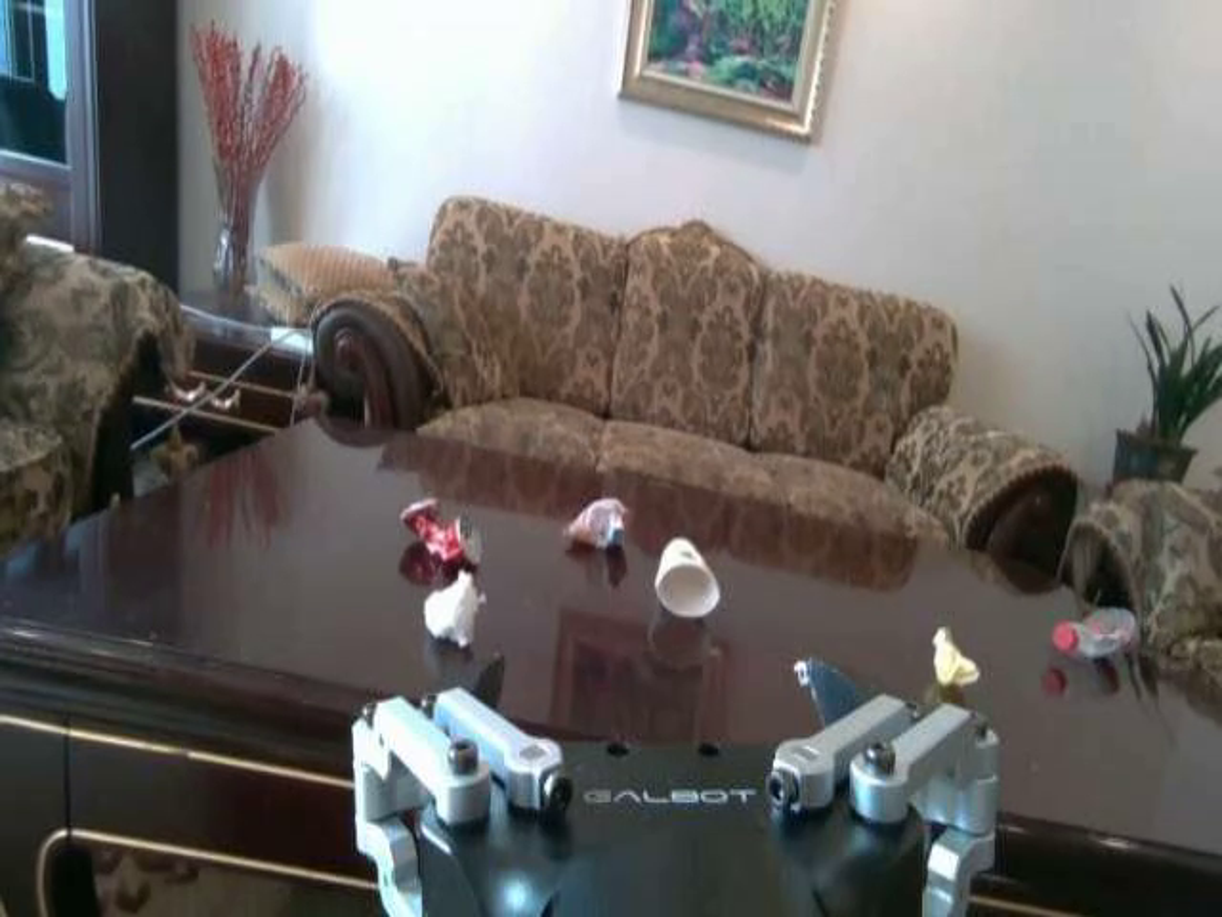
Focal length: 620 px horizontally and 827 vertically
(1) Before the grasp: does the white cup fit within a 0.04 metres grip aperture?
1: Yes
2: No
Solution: 2
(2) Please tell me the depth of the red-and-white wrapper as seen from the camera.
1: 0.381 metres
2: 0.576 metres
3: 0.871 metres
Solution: 3
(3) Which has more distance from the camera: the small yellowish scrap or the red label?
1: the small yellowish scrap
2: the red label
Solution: 2
